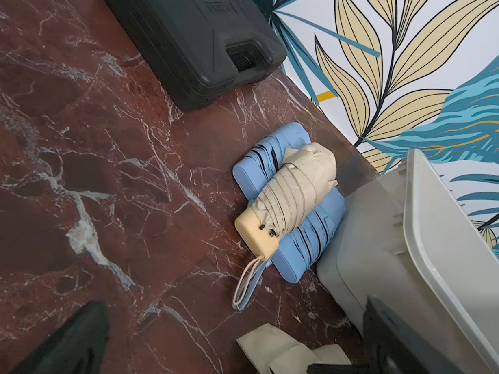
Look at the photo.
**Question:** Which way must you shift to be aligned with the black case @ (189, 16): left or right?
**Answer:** left

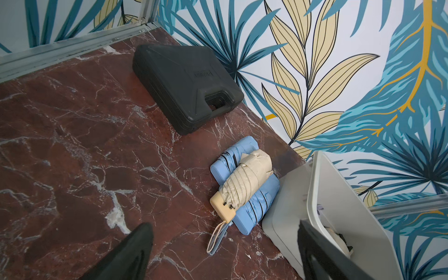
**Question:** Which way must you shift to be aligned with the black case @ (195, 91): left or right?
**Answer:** left

